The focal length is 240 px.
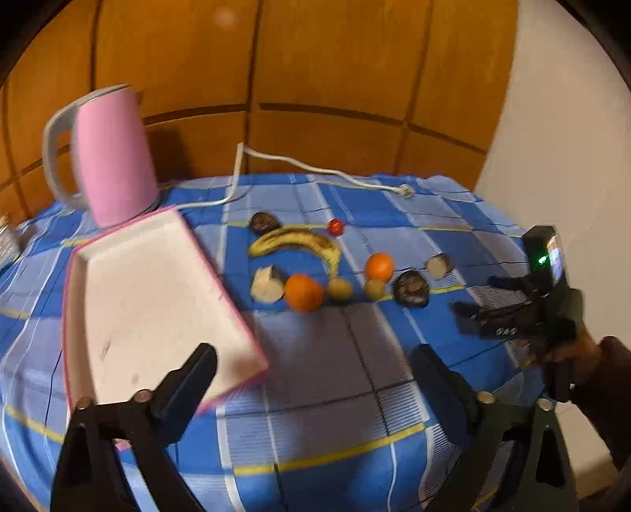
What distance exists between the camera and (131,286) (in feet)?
0.77

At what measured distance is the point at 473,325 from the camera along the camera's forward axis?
264mm

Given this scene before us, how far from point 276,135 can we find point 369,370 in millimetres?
495

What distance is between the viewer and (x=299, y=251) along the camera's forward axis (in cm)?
32.7

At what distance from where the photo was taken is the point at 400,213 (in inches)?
17.92

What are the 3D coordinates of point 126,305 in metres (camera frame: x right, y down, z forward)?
(-0.214, 0.035, 0.214)

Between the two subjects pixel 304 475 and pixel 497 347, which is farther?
pixel 497 347

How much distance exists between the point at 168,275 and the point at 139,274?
0.152ft

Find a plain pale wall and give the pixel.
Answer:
(560,130)

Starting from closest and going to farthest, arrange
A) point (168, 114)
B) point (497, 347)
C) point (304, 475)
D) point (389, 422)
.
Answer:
point (304, 475) < point (389, 422) < point (497, 347) < point (168, 114)

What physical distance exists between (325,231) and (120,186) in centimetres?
34.3

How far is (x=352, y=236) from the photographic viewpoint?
0.37 meters

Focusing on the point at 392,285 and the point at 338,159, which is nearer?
the point at 392,285

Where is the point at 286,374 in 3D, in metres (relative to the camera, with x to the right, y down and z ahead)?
(-0.024, 0.086, 0.197)

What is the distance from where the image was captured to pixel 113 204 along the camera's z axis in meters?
0.28

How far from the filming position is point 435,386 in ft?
0.27

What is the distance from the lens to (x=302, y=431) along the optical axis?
161 mm

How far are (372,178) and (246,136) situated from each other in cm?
32.6
